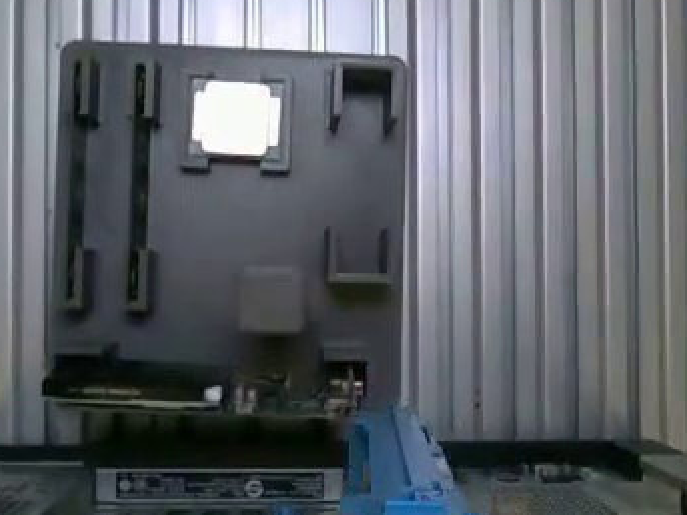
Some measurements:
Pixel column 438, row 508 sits 13.2cm from the camera.
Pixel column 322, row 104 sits 47.6cm from the camera.
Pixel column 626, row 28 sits 50.3cm from the camera.
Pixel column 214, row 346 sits 46.1cm from the camera.
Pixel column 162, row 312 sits 46.1cm from the camera.
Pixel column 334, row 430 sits 47.1cm from the camera.
